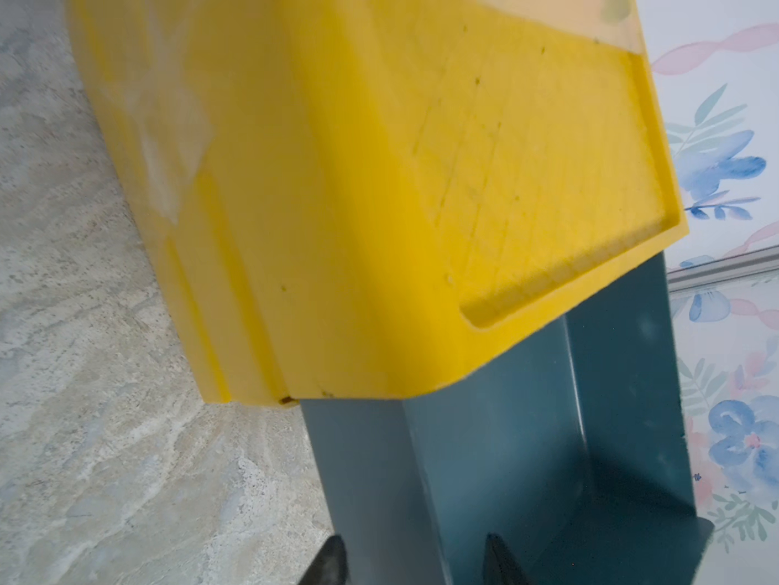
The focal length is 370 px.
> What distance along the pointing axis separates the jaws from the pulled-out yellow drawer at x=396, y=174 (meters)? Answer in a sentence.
The pulled-out yellow drawer is 0.006 m ahead.
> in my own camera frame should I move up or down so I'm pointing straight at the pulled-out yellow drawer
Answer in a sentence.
Shift up.
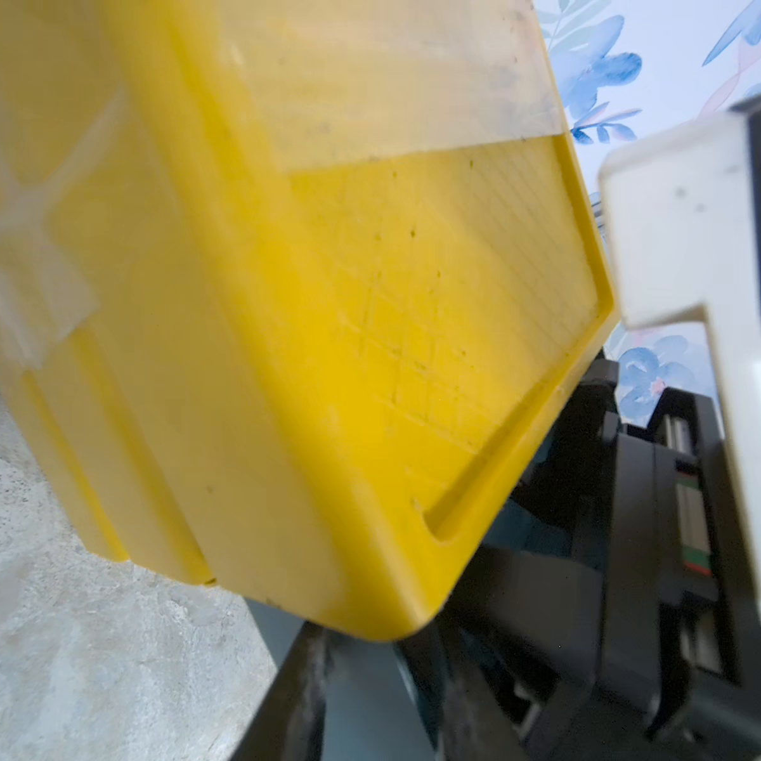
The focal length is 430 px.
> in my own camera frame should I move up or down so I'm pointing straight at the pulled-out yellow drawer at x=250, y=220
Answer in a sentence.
Shift up.
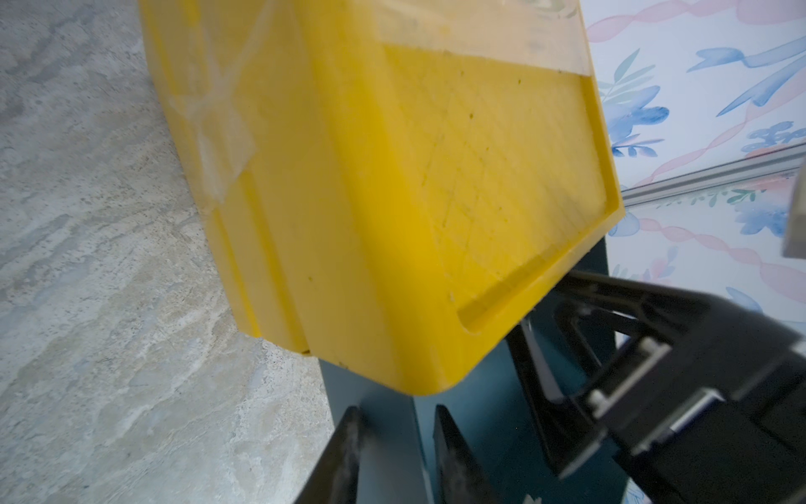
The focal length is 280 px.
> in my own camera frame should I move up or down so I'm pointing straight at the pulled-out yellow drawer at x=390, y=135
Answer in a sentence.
Shift up.
